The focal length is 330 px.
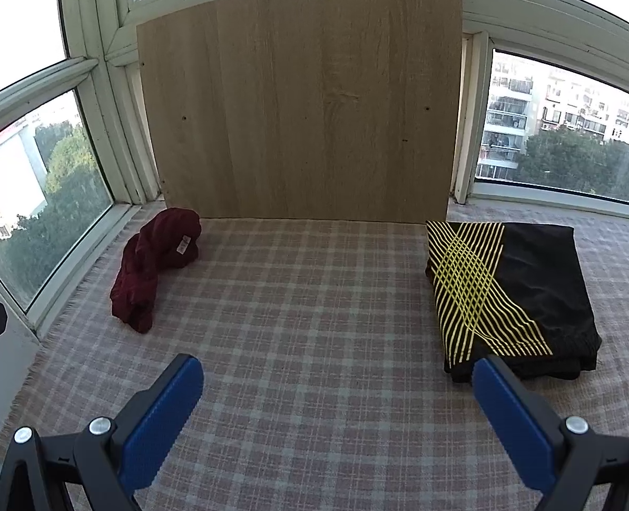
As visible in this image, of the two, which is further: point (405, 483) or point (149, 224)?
point (149, 224)

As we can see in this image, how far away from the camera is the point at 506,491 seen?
0.223 metres

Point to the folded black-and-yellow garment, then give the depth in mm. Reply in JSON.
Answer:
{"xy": [509, 295], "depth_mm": 342}

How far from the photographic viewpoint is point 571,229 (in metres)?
0.396

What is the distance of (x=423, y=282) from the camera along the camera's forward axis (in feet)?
1.492

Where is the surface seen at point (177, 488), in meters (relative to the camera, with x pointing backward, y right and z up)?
(-0.261, -0.154, -0.249)

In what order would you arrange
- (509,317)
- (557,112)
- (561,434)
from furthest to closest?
(557,112) > (509,317) > (561,434)

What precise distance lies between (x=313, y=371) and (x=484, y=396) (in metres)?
0.297

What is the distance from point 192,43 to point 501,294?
1.973 ft

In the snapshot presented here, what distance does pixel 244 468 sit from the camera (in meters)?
0.282

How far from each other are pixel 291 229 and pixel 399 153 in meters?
0.227

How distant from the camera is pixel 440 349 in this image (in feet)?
1.212

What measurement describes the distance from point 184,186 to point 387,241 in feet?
1.310

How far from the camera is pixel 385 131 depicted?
476 mm

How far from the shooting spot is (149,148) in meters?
0.652

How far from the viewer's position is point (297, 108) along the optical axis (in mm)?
478

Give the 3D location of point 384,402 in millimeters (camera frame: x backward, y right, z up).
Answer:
(-329, 76, -163)

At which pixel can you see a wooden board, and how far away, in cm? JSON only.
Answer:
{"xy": [303, 105], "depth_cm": 47.4}

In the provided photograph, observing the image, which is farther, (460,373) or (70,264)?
(70,264)
